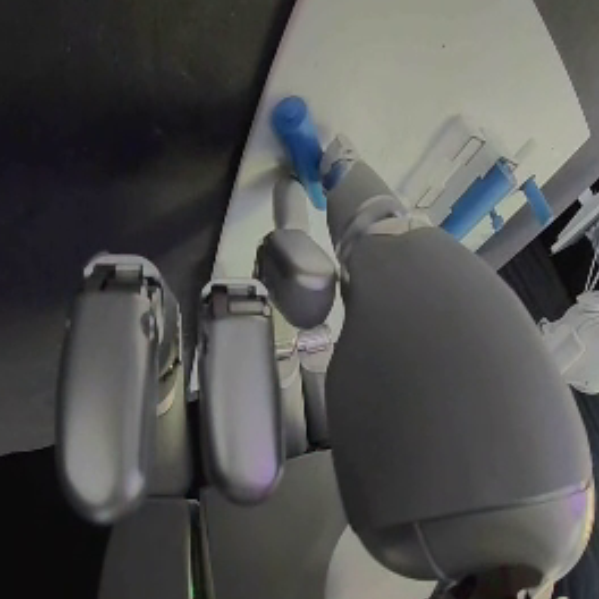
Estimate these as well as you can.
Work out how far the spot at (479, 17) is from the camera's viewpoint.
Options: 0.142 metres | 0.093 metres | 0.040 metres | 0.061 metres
0.093 metres
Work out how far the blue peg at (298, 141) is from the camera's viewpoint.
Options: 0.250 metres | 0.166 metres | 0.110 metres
0.110 metres
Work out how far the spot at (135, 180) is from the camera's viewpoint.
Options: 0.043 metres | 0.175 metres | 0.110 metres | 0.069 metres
0.110 metres
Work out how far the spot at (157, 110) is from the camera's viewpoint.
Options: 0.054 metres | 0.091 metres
0.091 metres
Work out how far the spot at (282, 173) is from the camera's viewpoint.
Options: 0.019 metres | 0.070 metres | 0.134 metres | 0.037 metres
0.134 metres
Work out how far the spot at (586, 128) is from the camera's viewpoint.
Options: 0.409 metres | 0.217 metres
0.217 metres
